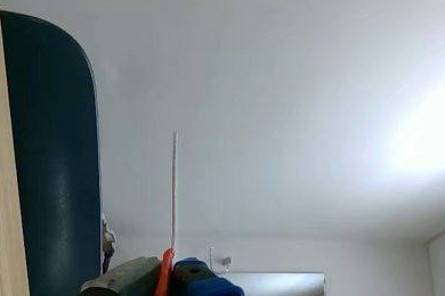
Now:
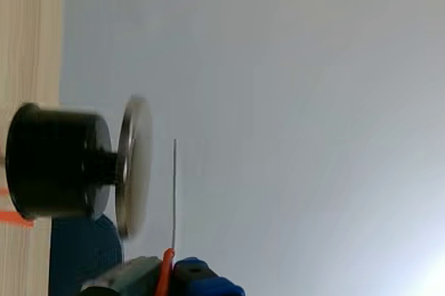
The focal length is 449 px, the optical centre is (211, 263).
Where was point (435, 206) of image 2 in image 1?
[444, 30]
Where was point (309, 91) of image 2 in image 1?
out of view
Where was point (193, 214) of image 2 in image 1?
[172, 46]
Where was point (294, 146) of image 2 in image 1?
out of view
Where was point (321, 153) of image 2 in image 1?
out of view
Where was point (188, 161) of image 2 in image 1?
out of view
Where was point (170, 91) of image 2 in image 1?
out of view
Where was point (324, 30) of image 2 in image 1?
out of view
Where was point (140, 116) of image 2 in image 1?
out of view
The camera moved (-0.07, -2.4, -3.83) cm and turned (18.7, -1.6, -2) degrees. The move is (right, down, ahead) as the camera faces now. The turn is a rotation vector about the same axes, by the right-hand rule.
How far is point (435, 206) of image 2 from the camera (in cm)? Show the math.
Same point in image 1: (444, 30)
Lens distortion: too large to triangulate
Estimated depth: about 131.8 cm
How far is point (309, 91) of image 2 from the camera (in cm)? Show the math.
Same point in image 1: out of view, so can't triangulate
Estimated depth: about 103.5 cm
